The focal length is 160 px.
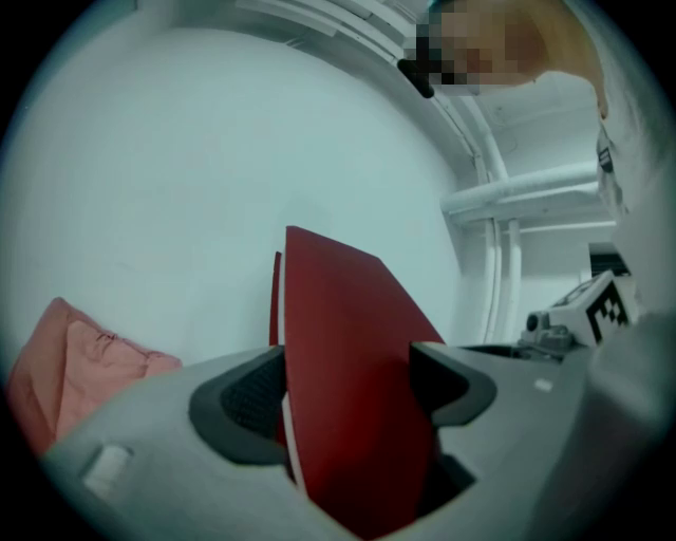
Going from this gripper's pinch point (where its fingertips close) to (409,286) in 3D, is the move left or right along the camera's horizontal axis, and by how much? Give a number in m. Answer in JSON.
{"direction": "right", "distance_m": 0.388}

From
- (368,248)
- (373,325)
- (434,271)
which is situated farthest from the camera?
(434,271)

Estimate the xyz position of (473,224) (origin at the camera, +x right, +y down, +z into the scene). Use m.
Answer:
(1.257, -0.432, 1.252)

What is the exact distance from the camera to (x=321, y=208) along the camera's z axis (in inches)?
24.79

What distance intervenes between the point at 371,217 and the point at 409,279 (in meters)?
0.437

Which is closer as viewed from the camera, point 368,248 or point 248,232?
point 248,232

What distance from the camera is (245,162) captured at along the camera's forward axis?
47.2 cm

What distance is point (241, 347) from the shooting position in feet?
1.533

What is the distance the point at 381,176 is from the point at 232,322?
982mm

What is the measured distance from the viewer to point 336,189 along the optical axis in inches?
26.22

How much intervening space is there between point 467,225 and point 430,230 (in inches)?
26.06

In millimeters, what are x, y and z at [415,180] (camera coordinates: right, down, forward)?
(511, -631, 982)

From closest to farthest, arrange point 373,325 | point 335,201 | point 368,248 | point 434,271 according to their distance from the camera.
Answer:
point 373,325 → point 335,201 → point 368,248 → point 434,271

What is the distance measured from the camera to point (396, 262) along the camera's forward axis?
853 millimetres

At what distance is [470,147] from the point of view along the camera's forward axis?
41.22 inches

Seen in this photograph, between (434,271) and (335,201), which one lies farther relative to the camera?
(434,271)

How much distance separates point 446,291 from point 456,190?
1076 mm

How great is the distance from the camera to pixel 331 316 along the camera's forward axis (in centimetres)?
9.6

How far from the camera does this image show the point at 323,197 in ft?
2.082

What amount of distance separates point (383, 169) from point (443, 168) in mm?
928

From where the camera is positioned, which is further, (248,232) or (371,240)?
(371,240)

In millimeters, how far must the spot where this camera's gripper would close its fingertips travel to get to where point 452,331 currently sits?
1634

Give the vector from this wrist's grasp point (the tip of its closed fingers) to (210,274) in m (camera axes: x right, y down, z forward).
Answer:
(-0.437, -0.037, 0.318)

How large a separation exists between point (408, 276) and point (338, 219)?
21.14 inches

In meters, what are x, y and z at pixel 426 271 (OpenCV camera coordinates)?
(0.563, 0.012, 1.009)

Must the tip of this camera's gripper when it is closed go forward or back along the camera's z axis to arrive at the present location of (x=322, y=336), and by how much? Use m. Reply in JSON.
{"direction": "back", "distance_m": 0.029}

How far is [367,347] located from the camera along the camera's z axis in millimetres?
89
